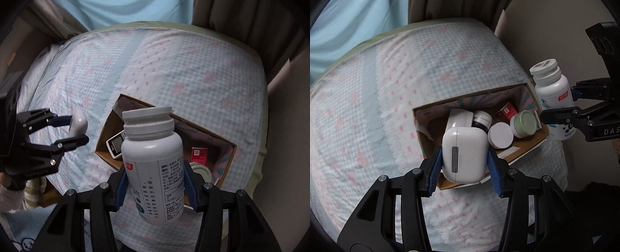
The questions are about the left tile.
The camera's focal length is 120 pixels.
**width of the white pill bottle @ (152, 171)?**
1.9 inches

**What's the distance to the grey screen @ (116, 144) from the camera position?**
11.8 inches

**Camera distance of the white pill bottle @ (152, 171)?**
3.2 inches

